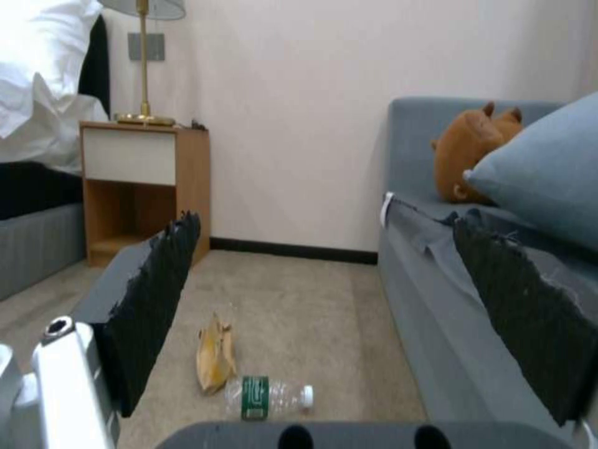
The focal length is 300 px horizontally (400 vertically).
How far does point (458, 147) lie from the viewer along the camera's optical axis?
895mm

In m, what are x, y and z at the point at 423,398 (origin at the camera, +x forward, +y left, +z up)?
(0.622, -0.257, -0.266)

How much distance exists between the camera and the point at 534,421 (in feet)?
0.951

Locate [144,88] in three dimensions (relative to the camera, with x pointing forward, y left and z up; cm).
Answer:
(125.4, 64.3, 43.2)

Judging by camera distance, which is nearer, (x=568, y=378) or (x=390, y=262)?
(x=568, y=378)

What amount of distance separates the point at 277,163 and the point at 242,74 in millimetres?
349

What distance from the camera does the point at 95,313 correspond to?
0.067 m

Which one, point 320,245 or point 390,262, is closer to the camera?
point 390,262

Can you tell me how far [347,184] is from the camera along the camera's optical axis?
1.430 meters

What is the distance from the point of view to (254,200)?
148.3 centimetres

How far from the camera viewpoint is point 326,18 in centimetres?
134.2

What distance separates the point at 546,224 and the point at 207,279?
3.469 feet

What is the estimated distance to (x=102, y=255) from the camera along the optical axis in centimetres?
122.6

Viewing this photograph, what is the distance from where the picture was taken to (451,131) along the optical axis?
0.933 m

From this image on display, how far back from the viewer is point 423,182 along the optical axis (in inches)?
48.27

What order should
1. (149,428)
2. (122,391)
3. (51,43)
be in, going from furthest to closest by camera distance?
(51,43), (149,428), (122,391)

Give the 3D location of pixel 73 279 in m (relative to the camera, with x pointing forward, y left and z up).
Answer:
(1.109, 0.828, -0.146)

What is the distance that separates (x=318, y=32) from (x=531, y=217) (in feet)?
3.637

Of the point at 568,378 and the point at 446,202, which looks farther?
the point at 446,202

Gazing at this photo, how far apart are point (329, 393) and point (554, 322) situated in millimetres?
686

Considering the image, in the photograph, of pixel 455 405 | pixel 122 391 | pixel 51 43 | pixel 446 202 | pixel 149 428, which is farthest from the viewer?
pixel 51 43

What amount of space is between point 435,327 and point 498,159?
0.250 metres

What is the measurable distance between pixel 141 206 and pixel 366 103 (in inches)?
44.81
